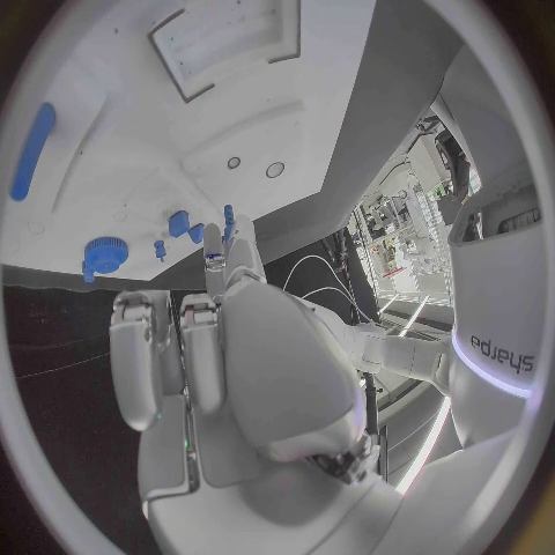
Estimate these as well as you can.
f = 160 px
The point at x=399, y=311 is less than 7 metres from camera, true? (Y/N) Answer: Y
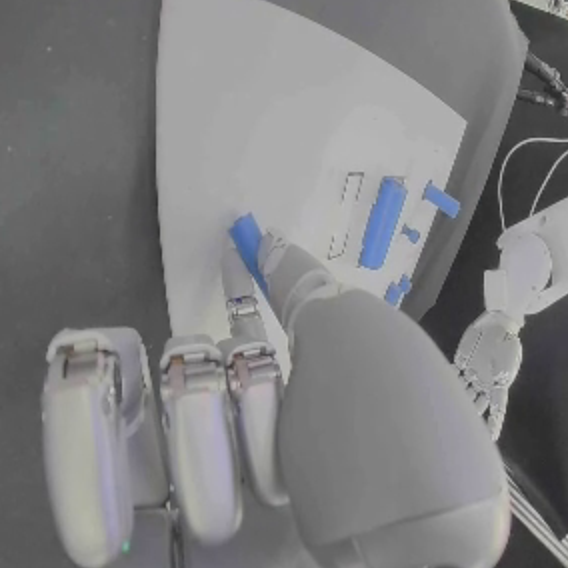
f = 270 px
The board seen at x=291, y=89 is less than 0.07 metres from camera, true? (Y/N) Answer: N
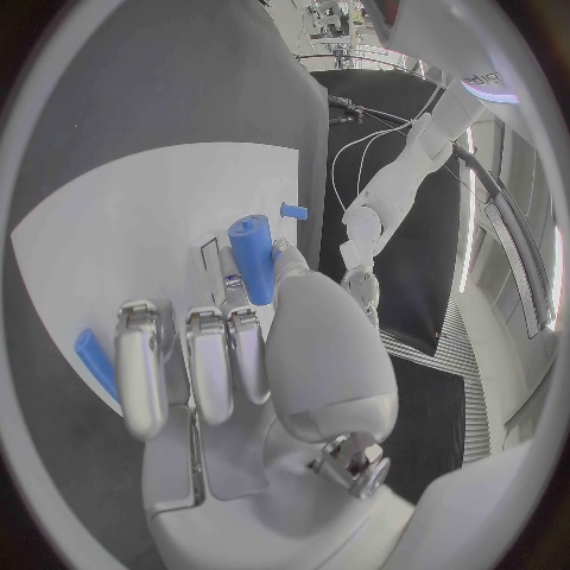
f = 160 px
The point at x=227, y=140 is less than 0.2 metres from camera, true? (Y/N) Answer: Y
